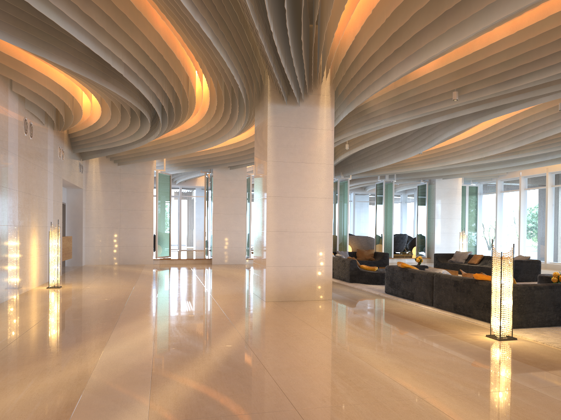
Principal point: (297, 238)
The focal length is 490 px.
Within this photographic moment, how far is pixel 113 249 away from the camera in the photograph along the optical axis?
677 inches

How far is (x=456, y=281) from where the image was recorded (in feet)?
24.5

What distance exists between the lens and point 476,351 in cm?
517

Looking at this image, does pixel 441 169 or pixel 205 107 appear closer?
pixel 205 107

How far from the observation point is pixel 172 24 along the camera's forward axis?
20.7 ft

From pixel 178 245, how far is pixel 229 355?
20.8 m

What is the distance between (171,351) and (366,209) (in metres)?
23.5

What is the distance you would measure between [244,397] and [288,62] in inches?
202

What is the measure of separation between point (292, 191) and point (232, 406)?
5.64 metres

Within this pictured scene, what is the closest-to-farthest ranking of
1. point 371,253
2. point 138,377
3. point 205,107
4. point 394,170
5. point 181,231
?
point 138,377 → point 205,107 → point 371,253 → point 394,170 → point 181,231

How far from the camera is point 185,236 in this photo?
25.1 metres

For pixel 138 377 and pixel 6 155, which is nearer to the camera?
pixel 138 377

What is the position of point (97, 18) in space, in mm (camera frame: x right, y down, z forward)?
(-2329, -2569, 5672)

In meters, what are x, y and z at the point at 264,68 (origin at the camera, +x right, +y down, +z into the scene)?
(-0.60, -3.11, 8.89)

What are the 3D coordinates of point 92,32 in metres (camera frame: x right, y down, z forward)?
(-2.45, -2.47, 5.82)

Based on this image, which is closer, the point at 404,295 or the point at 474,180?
the point at 404,295

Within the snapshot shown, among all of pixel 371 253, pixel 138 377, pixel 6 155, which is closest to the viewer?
pixel 138 377

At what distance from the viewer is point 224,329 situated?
618 cm

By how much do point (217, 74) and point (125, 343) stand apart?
466 cm

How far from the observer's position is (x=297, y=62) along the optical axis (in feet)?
23.8

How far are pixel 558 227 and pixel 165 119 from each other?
1401cm

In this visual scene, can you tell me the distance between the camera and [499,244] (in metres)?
20.3

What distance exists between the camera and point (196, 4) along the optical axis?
5025 millimetres
